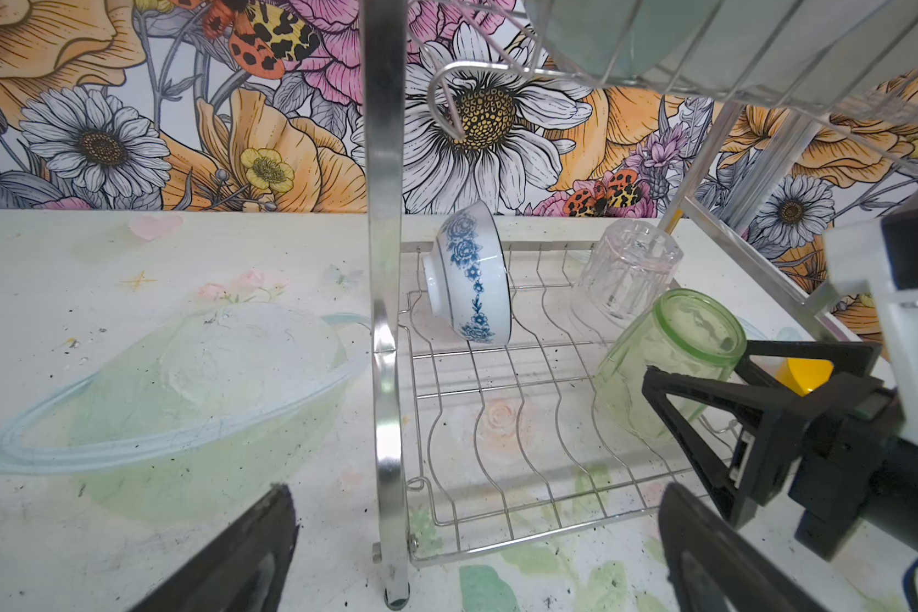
[request] Along the approach direction, how far must the gripper still advance to reach the blue-and-white bowl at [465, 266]? (in centimeters) Number only.
[reply] 19.1
[request] From the wrist camera's point of view, how high or low is the rack leg at [388, 115] relative to the gripper's aim? (in centimeters)
[reply] up 8.3
[request] Could you estimate how far the rack leg at [388, 115] is from the camera? (in centimeters) Number only.
[reply] 11.5
